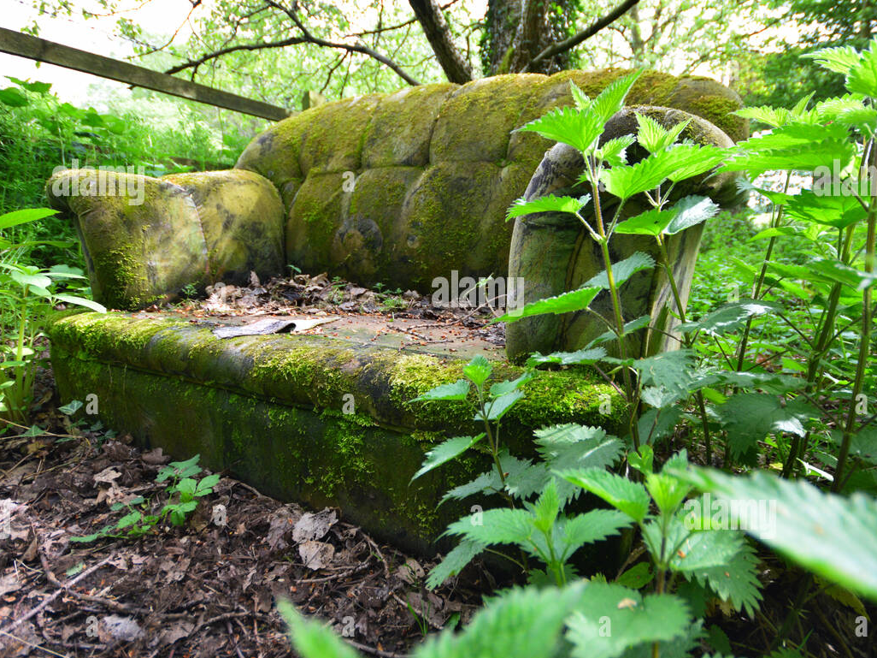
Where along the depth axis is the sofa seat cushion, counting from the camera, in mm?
1019 mm
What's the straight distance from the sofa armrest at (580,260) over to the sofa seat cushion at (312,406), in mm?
541 mm
